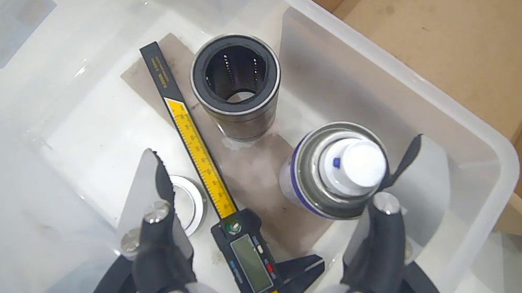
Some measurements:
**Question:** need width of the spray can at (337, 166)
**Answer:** About 3.3 cm.

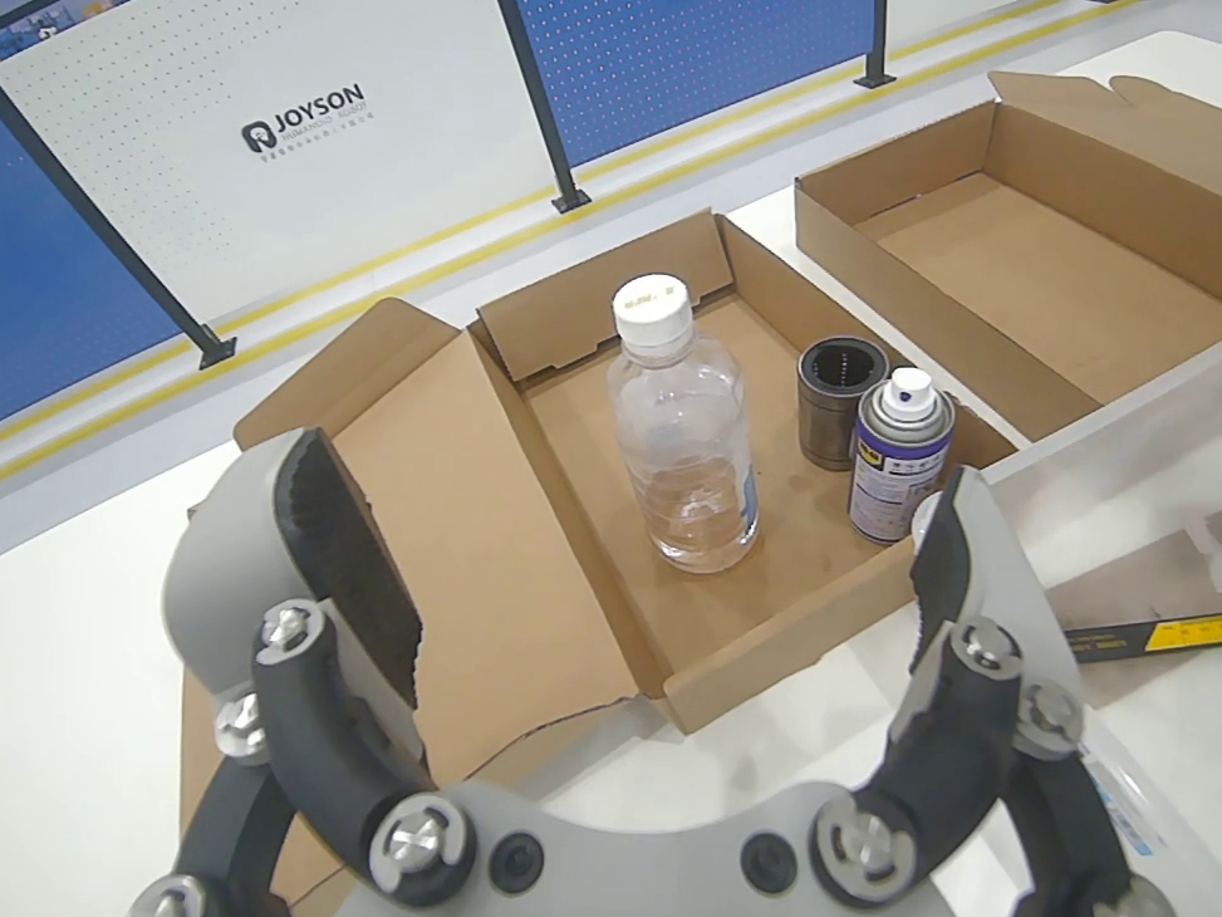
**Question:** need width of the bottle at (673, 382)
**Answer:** About 5.8 cm.

